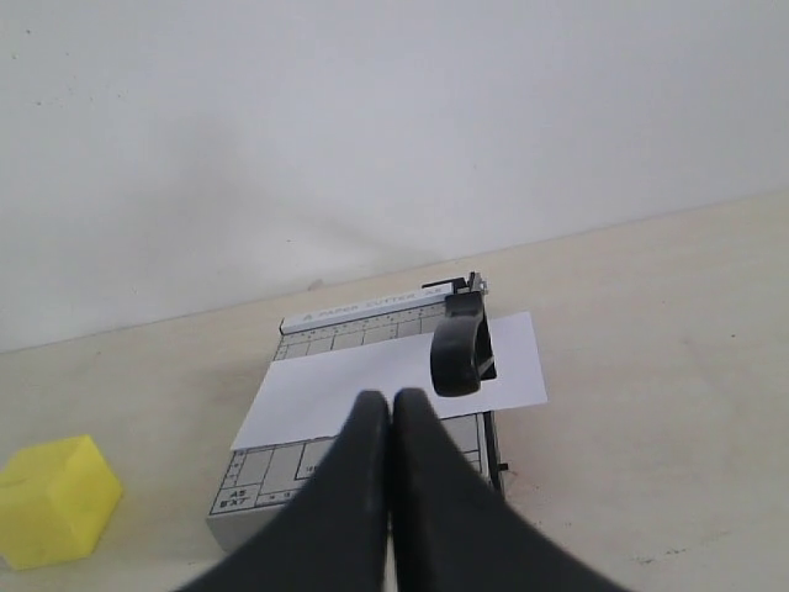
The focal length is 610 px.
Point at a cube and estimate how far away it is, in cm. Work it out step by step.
Pixel: (62, 490)
Endpoints: (45, 443), (68, 560)
Span in the image = √((68 - 45)² + (560 - 443)²) = 119 px
Actual span ≈ 8.3 cm
Distance = focal length × actual span / span in the image = 610 × 8.3 / 119 = 42.5 cm
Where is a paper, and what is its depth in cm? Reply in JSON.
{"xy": [308, 394], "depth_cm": 46.1}
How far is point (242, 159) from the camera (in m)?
0.640
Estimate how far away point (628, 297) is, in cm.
52.3
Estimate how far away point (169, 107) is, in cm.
62.0
